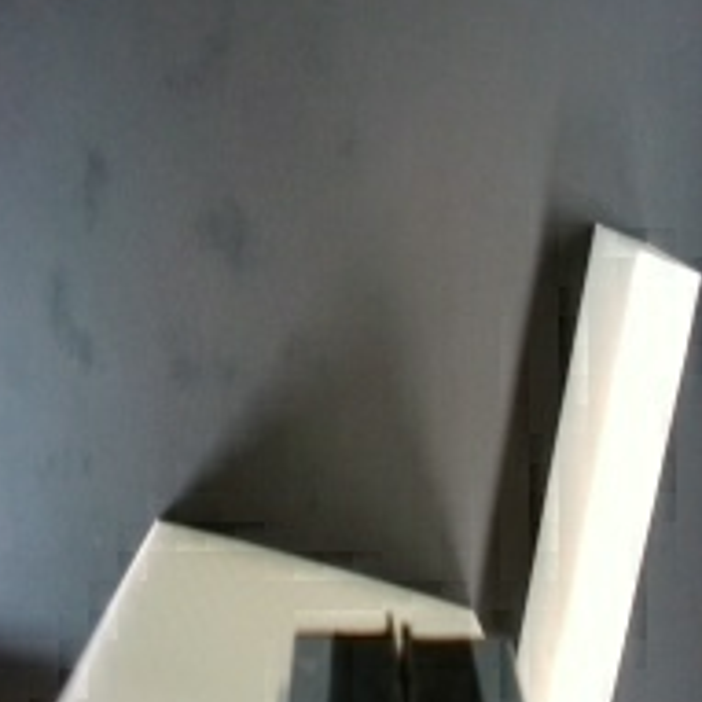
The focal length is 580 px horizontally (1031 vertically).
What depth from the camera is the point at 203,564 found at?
0.150 m

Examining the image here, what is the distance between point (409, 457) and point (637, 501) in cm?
7.5

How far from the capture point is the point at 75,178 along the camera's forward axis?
19.2cm

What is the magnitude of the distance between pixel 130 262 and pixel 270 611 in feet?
0.296

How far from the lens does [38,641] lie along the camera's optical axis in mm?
217

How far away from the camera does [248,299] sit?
20.0 cm

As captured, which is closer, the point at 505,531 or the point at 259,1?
the point at 259,1

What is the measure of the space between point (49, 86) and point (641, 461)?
0.652 feet

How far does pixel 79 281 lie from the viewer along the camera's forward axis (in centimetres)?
19.7

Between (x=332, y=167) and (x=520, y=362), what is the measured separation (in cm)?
7.7

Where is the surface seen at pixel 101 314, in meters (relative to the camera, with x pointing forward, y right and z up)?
(0.199, -0.085, 0.007)

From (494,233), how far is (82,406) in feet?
0.481

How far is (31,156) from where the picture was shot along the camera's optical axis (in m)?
0.191

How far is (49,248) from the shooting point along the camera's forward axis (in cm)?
19.5

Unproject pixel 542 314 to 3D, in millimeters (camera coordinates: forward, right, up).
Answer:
(205, 68, 7)

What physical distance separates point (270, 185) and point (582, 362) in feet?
0.367

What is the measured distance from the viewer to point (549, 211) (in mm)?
200

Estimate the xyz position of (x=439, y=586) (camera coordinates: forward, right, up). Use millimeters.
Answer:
(219, 34, -50)

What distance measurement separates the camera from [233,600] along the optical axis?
147mm
